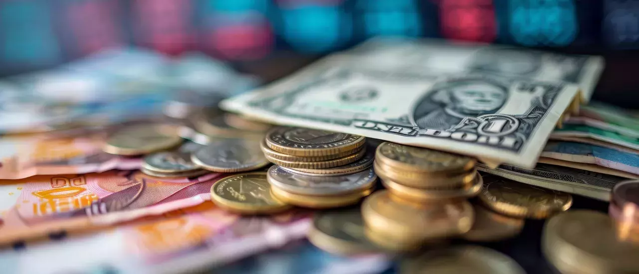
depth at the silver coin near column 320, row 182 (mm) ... 138
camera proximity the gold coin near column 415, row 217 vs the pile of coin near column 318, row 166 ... gold coin
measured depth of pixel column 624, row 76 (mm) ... 204
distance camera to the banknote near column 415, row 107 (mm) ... 165
